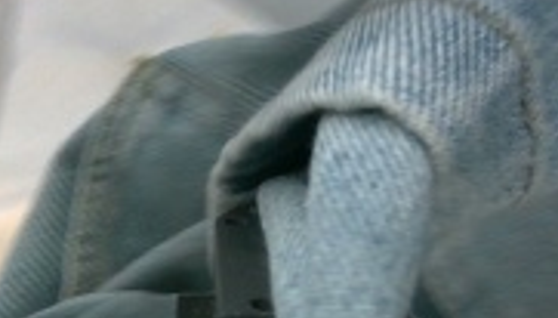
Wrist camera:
The estimated depth of the denim cloth @ (x=436, y=41) from the camera is 8.5 centimetres.
The direct distance between pixel (x=485, y=128) and the denim cloth @ (x=436, y=41) works out to 1.2 centimetres.
Along the camera's viewing axis, pixel (x=467, y=23) is 8.7 centimetres out.
In camera coordinates, pixel (x=23, y=128) has a depth of 39.8 centimetres.
Taking depth into account, pixel (x=467, y=23) and pixel (x=504, y=20) are 0.5 centimetres apart.
